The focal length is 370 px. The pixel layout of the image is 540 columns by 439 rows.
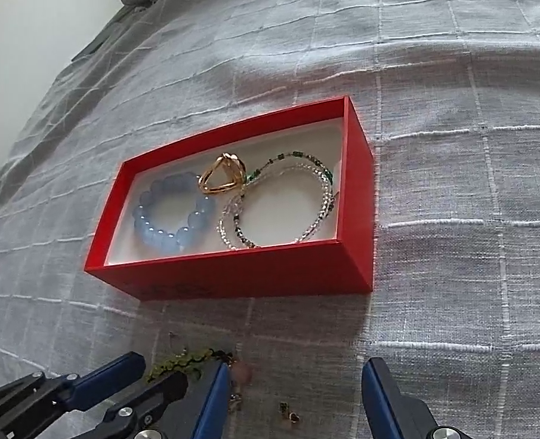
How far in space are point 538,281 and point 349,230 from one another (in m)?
0.103

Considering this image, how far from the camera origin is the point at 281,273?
18.0cm

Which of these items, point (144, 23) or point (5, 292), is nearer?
point (5, 292)

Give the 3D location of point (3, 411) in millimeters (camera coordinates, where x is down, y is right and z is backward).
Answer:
(96, -150, -142)

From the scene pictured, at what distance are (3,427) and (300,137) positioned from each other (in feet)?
0.739

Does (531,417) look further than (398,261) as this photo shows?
No

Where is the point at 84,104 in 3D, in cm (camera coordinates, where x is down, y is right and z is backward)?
(-20.0, -30.7, -53.8)

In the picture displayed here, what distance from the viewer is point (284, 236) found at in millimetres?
186

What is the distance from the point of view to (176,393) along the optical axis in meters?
0.182

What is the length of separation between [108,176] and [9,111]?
4.103 feet

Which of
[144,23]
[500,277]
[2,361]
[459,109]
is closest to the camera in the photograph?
[500,277]

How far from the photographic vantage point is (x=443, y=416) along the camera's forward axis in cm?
13.9

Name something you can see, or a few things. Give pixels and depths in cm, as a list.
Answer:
- small earring (290, 413): 17.2 cm

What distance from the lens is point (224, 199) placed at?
0.215 meters

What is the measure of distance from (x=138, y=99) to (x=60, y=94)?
395 mm

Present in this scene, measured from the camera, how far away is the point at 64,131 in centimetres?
53.8

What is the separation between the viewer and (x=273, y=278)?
0.187 metres

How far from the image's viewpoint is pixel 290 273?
0.586 ft
